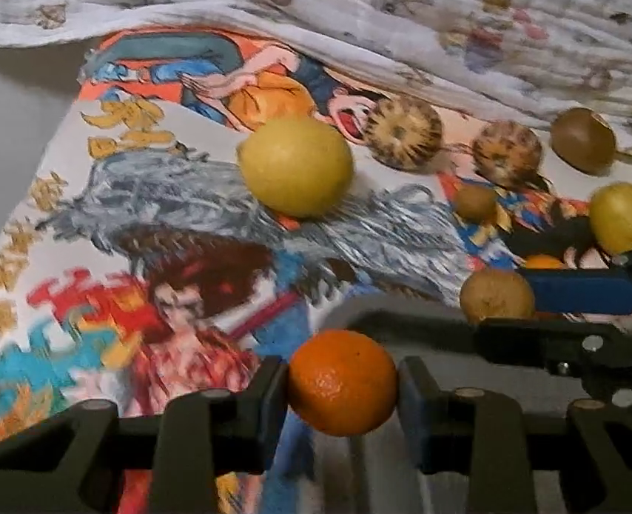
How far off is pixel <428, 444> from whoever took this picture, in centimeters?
The z-distance from the camera to pixel <428, 444> is 10.5 cm.
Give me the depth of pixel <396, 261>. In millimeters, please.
The distance between the lens and pixel <396, 261> is 303 mm.
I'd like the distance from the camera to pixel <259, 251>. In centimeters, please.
The distance from the camera to pixel <259, 251> is 27.5 cm.
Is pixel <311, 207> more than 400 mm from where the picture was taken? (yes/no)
No
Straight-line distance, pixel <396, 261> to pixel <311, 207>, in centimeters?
Going straight from pixel <396, 261> to pixel <311, 207> covers 5.6 cm.
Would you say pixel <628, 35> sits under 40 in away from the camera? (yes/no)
Yes
